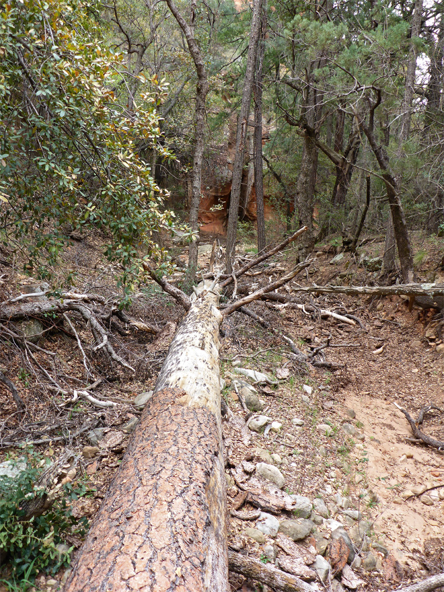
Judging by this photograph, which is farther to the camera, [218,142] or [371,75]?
[218,142]

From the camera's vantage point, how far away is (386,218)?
41.9 feet

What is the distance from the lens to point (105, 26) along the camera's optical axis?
7516 mm

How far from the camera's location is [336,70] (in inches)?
285

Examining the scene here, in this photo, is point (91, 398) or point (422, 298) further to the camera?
point (422, 298)

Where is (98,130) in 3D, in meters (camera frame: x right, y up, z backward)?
(-0.95, 1.27, -2.69)

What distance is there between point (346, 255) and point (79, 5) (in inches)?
343

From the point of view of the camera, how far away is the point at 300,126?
9.97 meters

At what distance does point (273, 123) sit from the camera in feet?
55.8

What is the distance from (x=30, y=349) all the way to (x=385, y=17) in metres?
9.22

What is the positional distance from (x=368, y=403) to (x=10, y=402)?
14.0 feet

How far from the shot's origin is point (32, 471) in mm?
2014

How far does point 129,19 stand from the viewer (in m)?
11.3

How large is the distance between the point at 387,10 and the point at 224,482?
11053mm

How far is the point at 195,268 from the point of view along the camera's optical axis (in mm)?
7422

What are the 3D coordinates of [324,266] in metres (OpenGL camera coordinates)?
(3.04, 0.89, -10.44)

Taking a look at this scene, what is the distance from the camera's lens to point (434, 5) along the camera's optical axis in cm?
830

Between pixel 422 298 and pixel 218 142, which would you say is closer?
pixel 422 298

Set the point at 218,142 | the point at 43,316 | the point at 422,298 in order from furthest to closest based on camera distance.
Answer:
the point at 218,142
the point at 422,298
the point at 43,316

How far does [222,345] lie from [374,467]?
280 cm

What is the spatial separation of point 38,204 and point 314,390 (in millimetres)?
3950

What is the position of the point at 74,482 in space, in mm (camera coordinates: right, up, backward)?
(-1045, -1325, -2492)

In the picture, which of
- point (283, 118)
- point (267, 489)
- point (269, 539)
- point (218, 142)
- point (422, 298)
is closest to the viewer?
point (269, 539)
